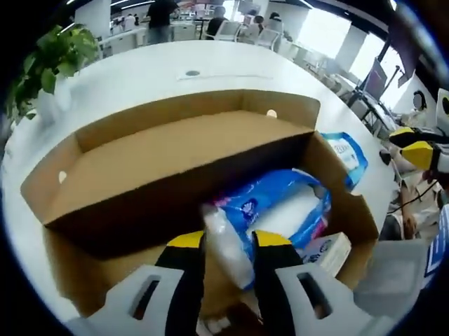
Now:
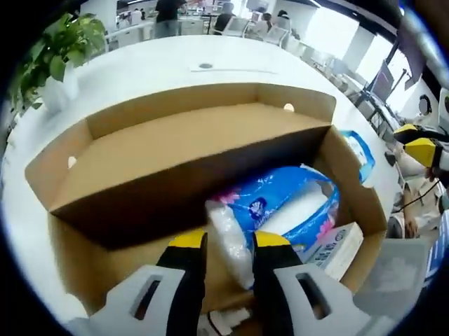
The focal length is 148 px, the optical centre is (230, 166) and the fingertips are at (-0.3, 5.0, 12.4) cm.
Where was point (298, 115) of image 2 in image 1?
[281, 122]
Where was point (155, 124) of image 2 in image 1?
[142, 136]
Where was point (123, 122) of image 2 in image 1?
[111, 135]
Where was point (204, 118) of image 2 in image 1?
[189, 128]
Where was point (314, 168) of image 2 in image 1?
[305, 171]
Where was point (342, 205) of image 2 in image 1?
[333, 208]
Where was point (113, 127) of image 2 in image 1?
[102, 140]
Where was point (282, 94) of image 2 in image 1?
[266, 101]
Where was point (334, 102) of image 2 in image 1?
[318, 107]
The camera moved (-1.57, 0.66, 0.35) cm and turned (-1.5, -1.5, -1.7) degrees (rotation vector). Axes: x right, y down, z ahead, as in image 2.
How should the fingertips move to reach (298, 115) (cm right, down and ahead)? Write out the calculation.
In image 1: (281, 122)
Lens distortion: too large to triangulate
Estimated depth ≈ 17.0 cm
Right of the camera ≈ 8.9 cm
Down from the camera ≈ -6.6 cm
Offset = (right, down, depth) - fingertips = (8.9, -6.6, 17.0) - (-0.3, 5.0, 12.4) = (9.2, -11.6, 4.6) cm
Would the fingertips close on that exact spot? no
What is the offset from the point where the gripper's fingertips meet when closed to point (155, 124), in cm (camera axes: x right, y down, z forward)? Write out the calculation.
In image 1: (142, 136)
Lens distortion: too large to triangulate
Estimated depth ≈ 16.3 cm
Right of the camera ≈ -9.3 cm
Down from the camera ≈ -5.2 cm
Offset = (right, down, depth) - fingertips = (-9.3, -5.2, 16.3) - (-0.3, 5.0, 12.4) = (-9.0, -10.2, 3.9) cm
Would the fingertips close on that exact spot? no
